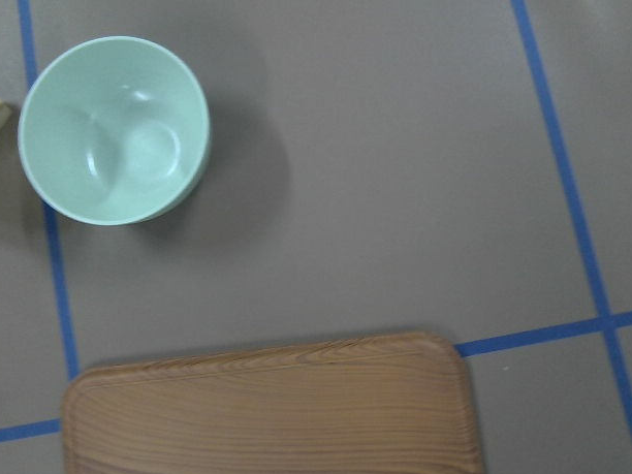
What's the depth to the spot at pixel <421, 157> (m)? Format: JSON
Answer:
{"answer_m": 0.373}
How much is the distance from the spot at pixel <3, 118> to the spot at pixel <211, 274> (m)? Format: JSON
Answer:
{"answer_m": 0.218}
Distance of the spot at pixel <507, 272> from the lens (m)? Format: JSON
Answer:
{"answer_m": 0.355}
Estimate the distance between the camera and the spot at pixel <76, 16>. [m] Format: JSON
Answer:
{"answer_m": 0.412}
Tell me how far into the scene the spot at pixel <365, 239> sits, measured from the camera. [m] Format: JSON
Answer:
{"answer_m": 0.367}
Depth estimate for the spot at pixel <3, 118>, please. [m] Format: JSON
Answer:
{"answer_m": 0.395}
